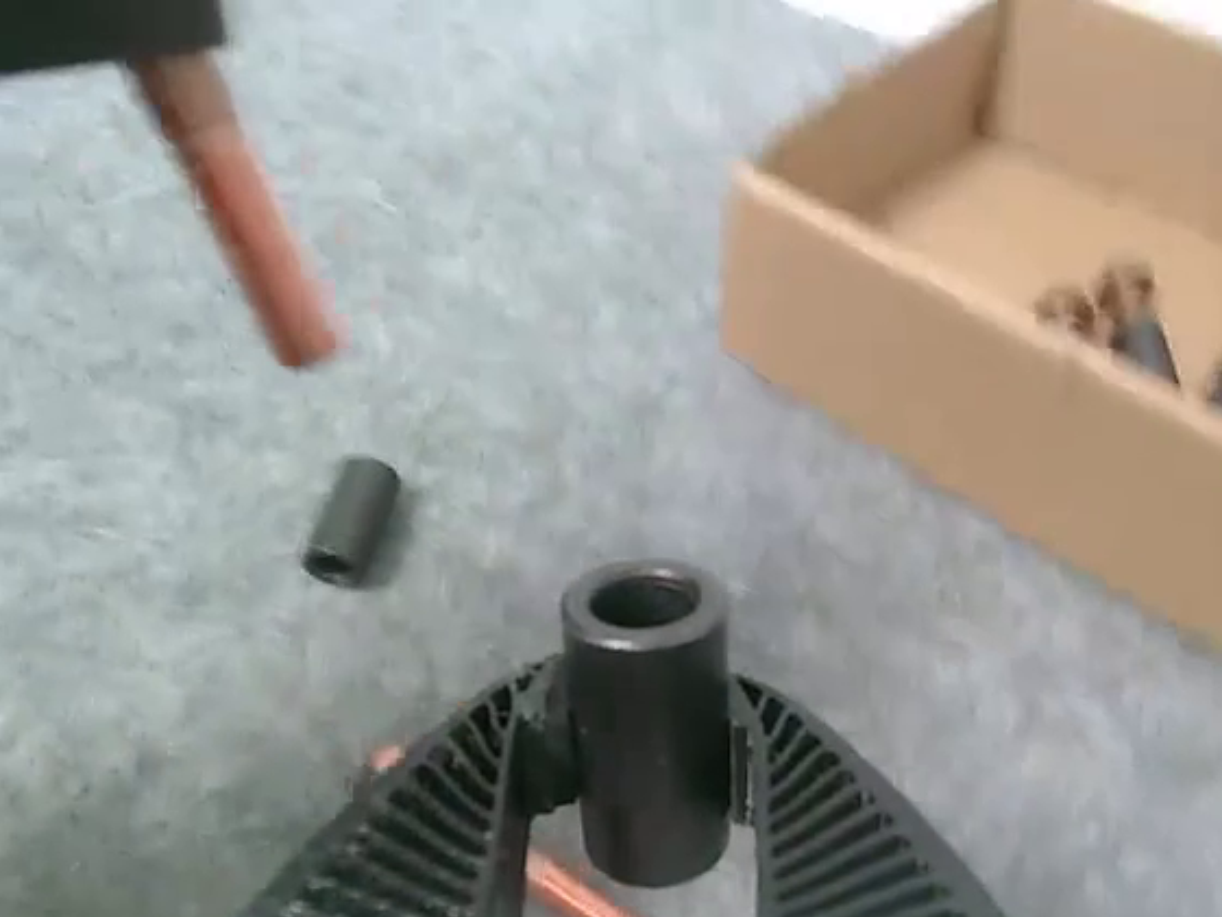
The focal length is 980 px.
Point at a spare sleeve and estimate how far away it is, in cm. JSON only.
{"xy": [351, 521], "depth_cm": 26.6}
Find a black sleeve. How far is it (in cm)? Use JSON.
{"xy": [643, 656], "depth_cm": 11.1}
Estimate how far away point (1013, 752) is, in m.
0.26
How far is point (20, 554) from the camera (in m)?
0.27
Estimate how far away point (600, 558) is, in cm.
28.4
